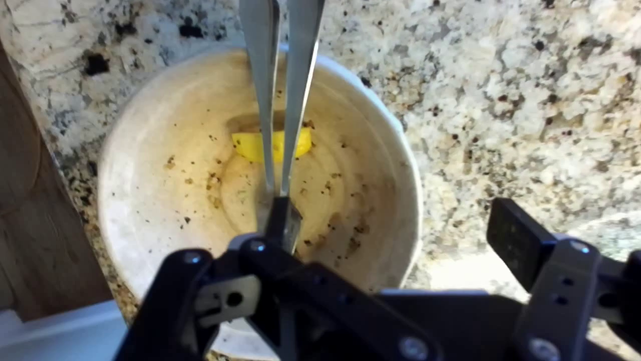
Which one is deeper in the image, the point at <167, 144> or the point at <527, 333>? The point at <167, 144>
What is the distance between the yellow wedge at <250, 146> and the point at <234, 84>, measured point to point? 4.5cm
which one is more distant the point at <435, 300> or the yellow wedge at <250, 146> The yellow wedge at <250, 146>
how far away is the point at <161, 129> from the camera in this shot 23.3cm
i need the depth for the point at <115, 18> 26.8cm
How far away does the point at <234, 84> sit from the point where this was shot? 23.8cm
